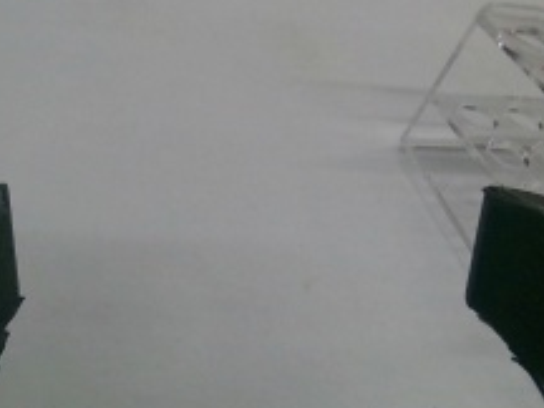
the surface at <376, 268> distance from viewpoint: 21cm.
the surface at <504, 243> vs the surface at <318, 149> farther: The surface at <318, 149>.
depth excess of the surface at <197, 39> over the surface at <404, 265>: 7cm.
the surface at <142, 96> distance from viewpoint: 25cm.
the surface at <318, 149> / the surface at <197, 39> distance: 10cm.
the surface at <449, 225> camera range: 24cm.
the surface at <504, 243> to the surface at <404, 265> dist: 12cm.
